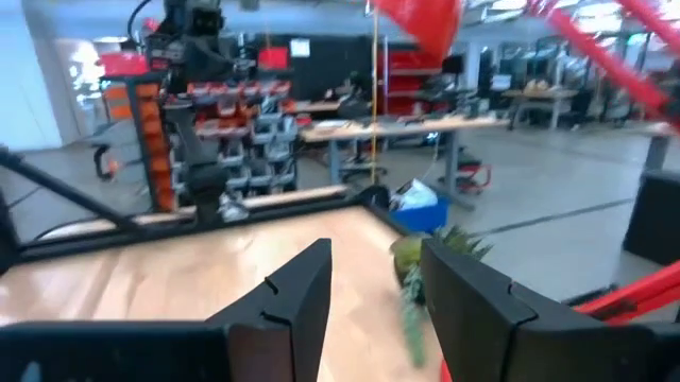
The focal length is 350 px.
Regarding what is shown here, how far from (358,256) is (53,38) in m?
5.842

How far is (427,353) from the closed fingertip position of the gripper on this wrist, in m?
0.356

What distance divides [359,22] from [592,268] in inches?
168.73

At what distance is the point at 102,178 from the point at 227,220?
3.794 metres

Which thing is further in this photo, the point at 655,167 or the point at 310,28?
the point at 310,28

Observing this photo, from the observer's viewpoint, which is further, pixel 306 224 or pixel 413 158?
pixel 413 158

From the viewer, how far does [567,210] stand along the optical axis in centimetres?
283.2

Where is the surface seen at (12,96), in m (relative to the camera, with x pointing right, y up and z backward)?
(-4.194, 1.238, -4.352)

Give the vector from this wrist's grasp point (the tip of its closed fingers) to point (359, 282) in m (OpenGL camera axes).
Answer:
(0.018, -0.125, -0.442)

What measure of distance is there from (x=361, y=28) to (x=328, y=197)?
4731 mm

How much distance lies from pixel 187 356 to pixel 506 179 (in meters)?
3.993

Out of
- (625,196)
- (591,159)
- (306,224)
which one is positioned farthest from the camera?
(591,159)

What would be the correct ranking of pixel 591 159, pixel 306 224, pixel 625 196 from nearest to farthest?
1. pixel 306 224
2. pixel 625 196
3. pixel 591 159

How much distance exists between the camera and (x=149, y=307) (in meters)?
0.509

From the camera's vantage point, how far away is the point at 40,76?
175.28 inches

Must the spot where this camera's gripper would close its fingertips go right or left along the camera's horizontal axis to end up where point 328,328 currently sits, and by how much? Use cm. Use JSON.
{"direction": "left", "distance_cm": 2.8}

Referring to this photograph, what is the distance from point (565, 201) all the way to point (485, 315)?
139.73 inches

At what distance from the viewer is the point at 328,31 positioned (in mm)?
4847

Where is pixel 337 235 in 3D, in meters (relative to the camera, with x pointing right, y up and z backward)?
(-0.009, -0.087, -0.714)

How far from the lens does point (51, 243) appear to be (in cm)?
69.0

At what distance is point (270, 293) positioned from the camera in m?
0.068

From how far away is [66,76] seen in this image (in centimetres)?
464.9

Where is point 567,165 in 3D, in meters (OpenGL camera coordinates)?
(2.699, 0.336, -4.077)

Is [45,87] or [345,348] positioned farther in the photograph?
[45,87]

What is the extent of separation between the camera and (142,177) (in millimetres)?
2498

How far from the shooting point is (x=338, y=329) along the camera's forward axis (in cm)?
45.2

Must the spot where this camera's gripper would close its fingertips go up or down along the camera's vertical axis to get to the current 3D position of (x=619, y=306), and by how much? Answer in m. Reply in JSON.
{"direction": "down", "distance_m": 0.073}
